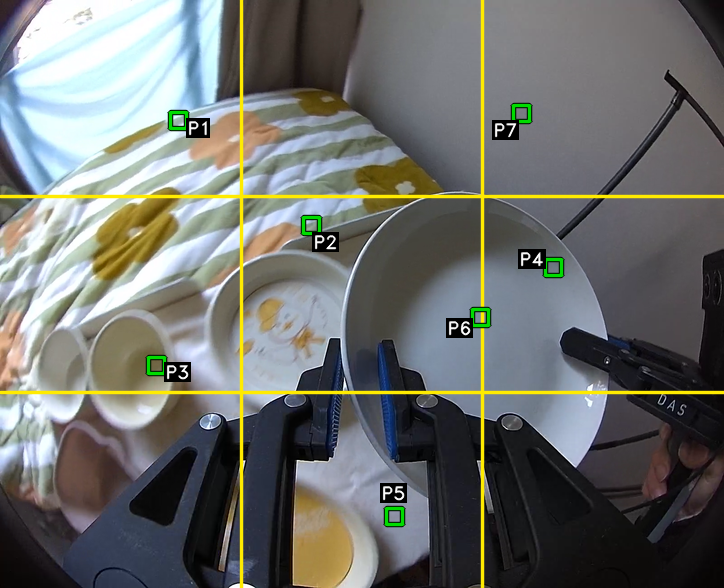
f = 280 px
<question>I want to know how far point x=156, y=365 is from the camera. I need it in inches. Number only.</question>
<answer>8.8</answer>
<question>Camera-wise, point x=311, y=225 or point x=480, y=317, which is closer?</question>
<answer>point x=480, y=317</answer>
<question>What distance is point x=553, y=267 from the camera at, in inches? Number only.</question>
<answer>6.1</answer>
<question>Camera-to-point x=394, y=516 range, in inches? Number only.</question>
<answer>8.1</answer>
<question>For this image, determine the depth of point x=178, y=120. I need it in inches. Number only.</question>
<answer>26.3</answer>
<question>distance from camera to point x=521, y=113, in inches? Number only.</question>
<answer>20.7</answer>
